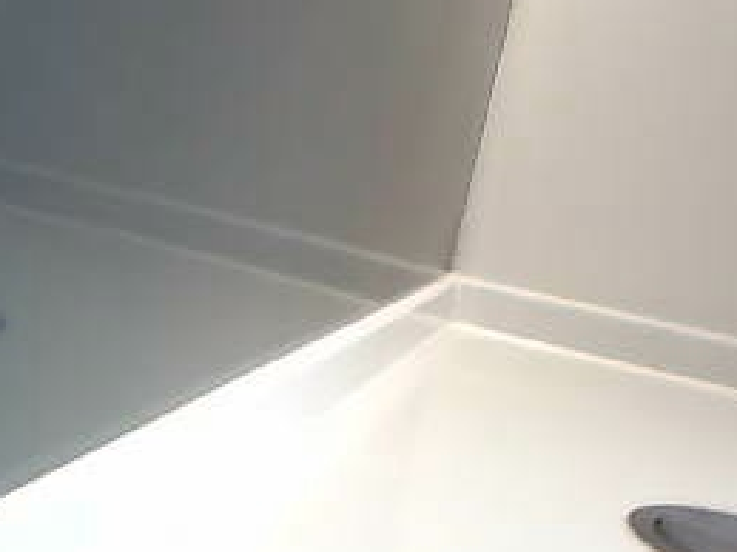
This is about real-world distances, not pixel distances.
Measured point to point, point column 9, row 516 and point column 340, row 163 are 44.3 cm apart.
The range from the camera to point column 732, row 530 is 83.1 cm.
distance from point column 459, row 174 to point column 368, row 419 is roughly 41.8 cm
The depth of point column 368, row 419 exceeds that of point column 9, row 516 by 46.2 cm.
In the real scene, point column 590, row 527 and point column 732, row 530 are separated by 10.2 cm, point to point.
